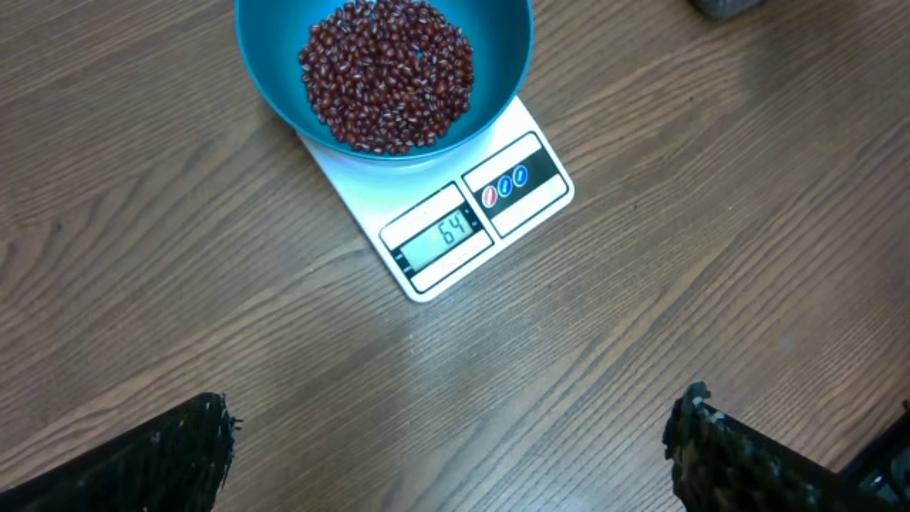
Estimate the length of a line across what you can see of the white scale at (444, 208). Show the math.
True size ≈ 15.1 cm
Edge pixels: (360, 223), (528, 111)
Size in the image = √((528 - 360)² + (223 - 111)²) = 202 px
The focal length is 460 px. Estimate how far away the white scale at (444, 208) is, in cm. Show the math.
Depth = focal length × true size / size in the image = 460 × 15.1 / 202 = 34.4 cm
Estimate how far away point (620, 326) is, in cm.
36.3
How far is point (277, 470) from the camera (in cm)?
31.8
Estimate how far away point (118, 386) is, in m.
0.310
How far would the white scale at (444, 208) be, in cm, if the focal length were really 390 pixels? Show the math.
Depth = focal length × true size / size in the image = 390 × 15.1 / 202 = 29.2 cm
